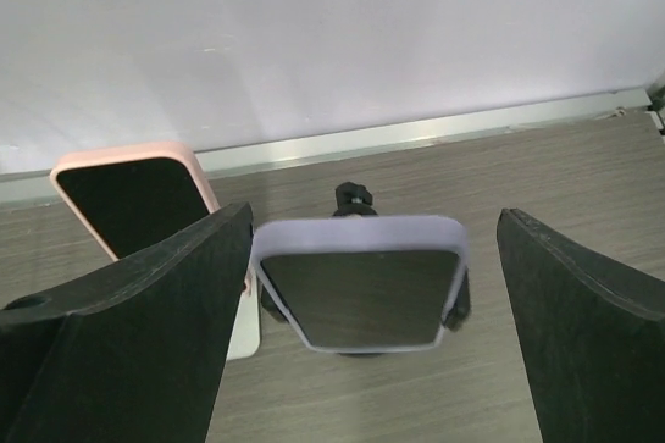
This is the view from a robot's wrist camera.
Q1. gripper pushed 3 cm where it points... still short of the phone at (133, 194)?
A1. yes

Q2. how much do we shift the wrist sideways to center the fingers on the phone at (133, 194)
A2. Best guess: 13.4 cm left.

